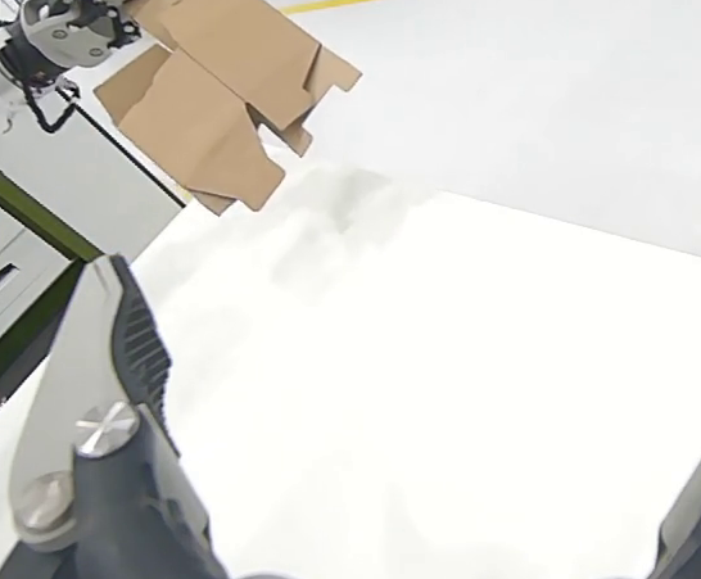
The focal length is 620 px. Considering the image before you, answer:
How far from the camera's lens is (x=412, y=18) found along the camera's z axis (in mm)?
2527

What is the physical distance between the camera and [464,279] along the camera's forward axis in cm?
43.4

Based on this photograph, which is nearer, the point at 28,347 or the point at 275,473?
the point at 275,473

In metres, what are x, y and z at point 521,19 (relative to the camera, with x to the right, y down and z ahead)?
(0.576, -0.937, 1.958)

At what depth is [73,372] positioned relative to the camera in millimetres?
100

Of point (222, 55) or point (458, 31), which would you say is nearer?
point (222, 55)

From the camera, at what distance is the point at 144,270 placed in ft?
2.626

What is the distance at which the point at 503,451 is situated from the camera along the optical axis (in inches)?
13.22

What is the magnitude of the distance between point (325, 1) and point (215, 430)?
3.430m

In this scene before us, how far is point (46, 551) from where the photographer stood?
0.085 m

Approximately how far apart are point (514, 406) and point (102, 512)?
0.298 m

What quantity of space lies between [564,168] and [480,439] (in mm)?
1178

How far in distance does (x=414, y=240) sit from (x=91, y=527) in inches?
16.97

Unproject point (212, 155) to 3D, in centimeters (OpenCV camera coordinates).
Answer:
(-10.8, -10.8, 50.2)

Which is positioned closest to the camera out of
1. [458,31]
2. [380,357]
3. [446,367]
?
[446,367]

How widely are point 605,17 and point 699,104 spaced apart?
600 millimetres

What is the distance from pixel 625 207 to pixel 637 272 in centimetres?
95.4

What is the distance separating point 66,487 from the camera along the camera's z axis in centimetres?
8.6

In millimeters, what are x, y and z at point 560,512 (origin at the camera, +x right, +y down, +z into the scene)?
(100, 108, 295)

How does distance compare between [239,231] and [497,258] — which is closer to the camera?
[497,258]

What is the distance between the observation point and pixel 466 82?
1.920 m

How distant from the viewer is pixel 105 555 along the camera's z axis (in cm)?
7.4

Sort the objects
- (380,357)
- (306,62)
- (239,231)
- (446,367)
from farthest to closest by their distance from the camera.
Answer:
(239,231) → (306,62) → (380,357) → (446,367)
